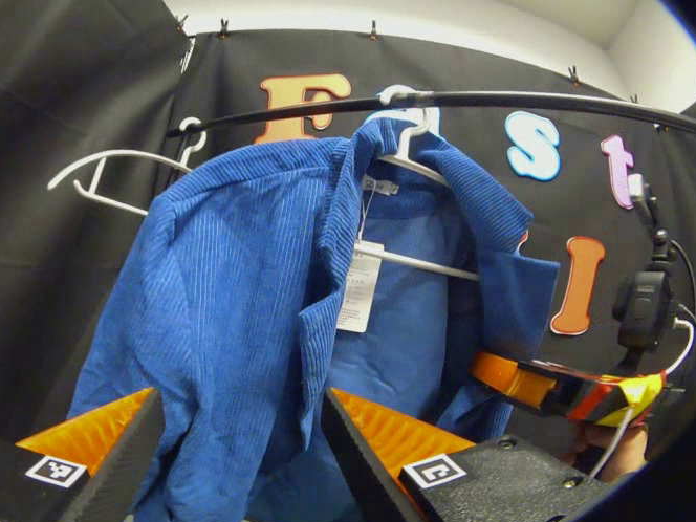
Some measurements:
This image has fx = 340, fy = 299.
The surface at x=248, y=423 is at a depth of 21.9cm.
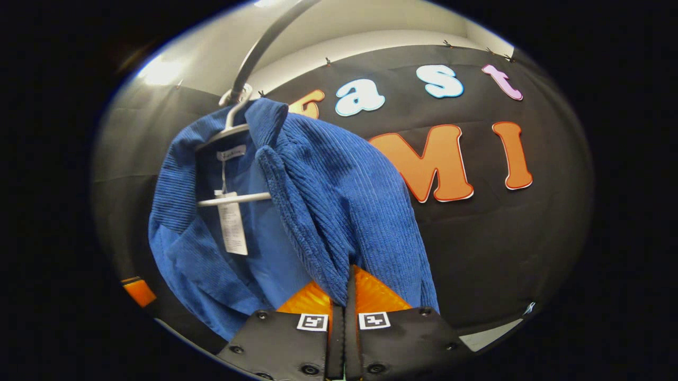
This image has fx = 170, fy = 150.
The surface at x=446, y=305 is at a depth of 49.0cm.
